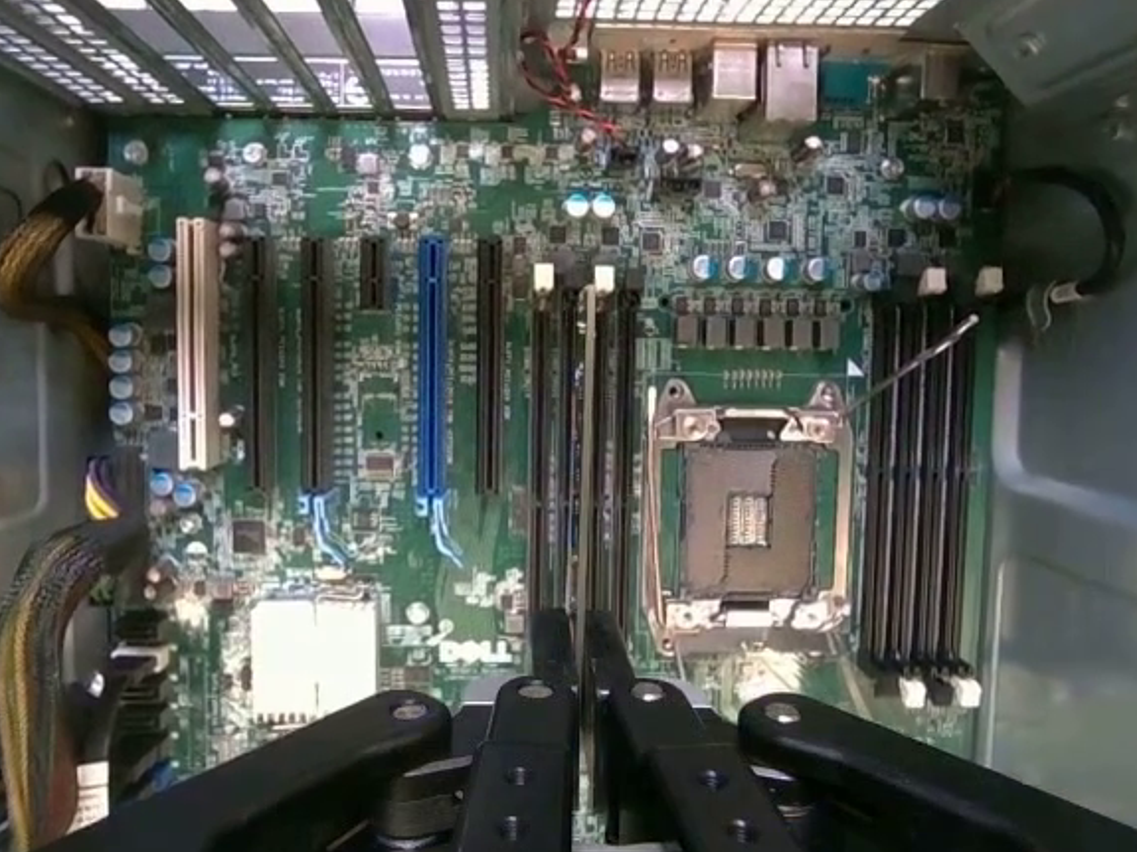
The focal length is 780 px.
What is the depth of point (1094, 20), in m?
0.190
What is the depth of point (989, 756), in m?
0.287
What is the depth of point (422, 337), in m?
0.274
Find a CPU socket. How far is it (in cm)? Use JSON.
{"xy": [748, 518], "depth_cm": 28.5}
